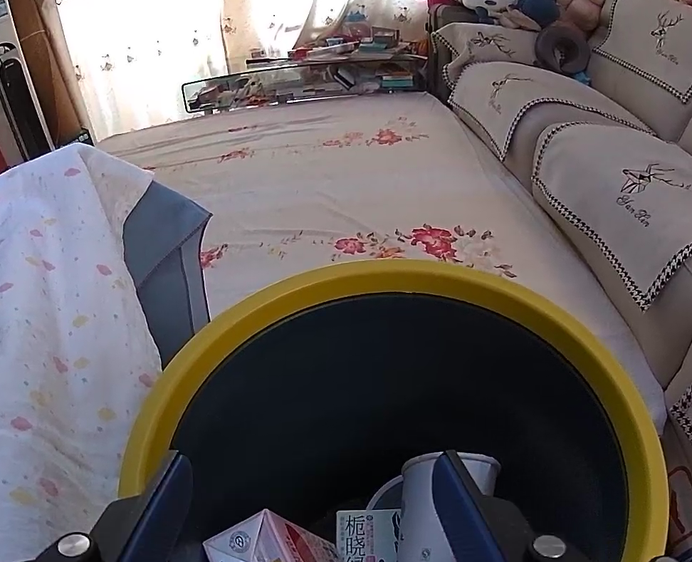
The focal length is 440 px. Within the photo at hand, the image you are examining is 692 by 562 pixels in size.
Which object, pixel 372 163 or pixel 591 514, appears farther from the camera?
pixel 372 163

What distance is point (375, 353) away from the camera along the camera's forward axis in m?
0.250

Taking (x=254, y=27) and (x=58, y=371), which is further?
(x=254, y=27)

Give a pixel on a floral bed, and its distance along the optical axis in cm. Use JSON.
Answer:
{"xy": [351, 190], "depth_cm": 131.1}

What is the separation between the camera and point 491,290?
22.3cm

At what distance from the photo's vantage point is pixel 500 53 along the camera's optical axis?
1.579 metres

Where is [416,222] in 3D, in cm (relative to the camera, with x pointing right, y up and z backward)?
(18.9, 15.8, -115.7)

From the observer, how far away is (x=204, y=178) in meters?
1.461

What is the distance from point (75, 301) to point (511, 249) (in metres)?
1.022

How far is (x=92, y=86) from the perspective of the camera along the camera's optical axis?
7.086ft

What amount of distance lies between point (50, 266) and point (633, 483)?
1.024ft

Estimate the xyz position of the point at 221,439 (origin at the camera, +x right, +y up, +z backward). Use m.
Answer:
(-0.064, -0.080, -0.206)

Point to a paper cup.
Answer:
[429,525]

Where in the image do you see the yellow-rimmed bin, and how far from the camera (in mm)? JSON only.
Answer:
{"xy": [386, 276], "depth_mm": 237}

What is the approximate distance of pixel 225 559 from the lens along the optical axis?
165 millimetres

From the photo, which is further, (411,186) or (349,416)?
(411,186)

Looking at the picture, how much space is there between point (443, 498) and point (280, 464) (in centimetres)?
17.6

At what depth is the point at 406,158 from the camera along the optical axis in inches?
58.17

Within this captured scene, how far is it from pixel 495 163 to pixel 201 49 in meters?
1.818

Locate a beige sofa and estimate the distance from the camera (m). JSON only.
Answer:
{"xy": [671, 204], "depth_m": 0.690}

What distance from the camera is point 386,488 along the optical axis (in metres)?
0.316
